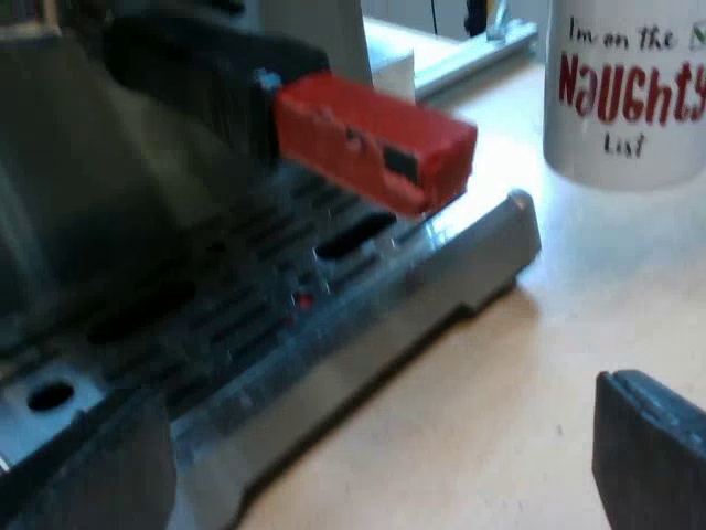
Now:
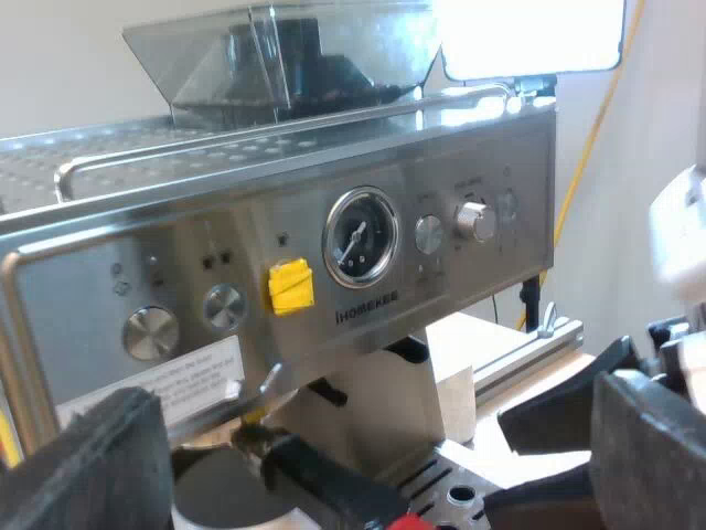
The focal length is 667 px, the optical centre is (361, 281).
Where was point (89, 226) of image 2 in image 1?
out of view
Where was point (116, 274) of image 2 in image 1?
out of view
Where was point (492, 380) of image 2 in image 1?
[433, 89]
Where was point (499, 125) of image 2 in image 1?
out of view
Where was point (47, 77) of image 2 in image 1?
out of view
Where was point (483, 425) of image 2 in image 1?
hidden
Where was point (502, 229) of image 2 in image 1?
out of view
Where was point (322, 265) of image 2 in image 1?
out of view
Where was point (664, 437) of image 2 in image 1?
on the gripper
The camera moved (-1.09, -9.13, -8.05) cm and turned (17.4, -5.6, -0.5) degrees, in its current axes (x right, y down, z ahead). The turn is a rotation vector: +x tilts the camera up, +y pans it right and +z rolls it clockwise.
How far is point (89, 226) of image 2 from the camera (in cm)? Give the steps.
Match in image 1: out of view, so can't triangulate
Estimated depth: about 22.2 cm
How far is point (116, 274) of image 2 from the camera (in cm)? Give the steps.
Match in image 1: out of view, so can't triangulate
Estimated depth: about 23.1 cm
